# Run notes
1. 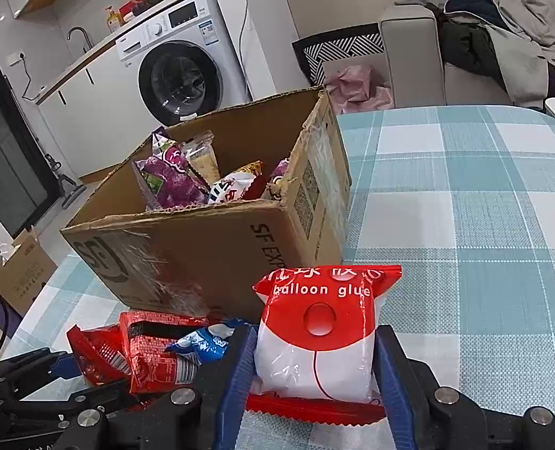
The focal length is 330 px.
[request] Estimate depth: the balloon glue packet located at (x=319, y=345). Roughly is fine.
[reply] 11 centimetres
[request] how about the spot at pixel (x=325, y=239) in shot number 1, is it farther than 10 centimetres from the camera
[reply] yes
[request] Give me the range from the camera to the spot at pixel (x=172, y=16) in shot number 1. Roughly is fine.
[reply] 134 centimetres
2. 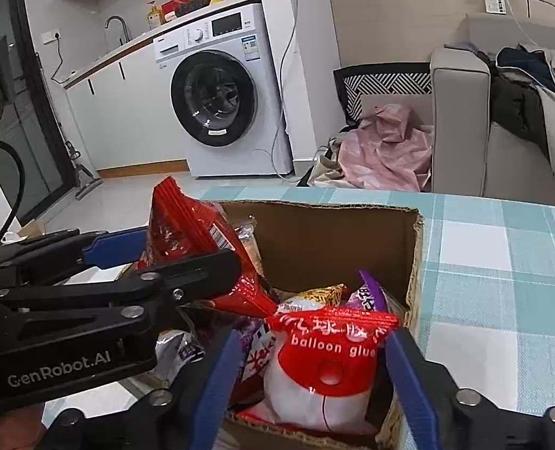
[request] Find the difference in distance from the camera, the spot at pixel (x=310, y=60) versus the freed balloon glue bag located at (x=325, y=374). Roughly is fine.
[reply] 131 centimetres
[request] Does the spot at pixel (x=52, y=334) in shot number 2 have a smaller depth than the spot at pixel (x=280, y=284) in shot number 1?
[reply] yes
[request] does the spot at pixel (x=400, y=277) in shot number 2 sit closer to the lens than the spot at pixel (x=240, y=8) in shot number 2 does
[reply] yes
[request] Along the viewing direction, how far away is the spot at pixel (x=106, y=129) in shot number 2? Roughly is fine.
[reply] 236 centimetres
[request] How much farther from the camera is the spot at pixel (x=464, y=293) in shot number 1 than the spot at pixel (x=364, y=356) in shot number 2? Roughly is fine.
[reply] 6 centimetres
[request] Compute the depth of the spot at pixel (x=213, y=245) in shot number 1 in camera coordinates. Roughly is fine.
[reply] 17 centimetres
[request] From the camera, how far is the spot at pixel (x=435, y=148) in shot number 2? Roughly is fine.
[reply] 105 centimetres
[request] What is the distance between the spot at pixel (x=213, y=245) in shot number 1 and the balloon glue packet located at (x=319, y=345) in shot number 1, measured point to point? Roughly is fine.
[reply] 9 centimetres
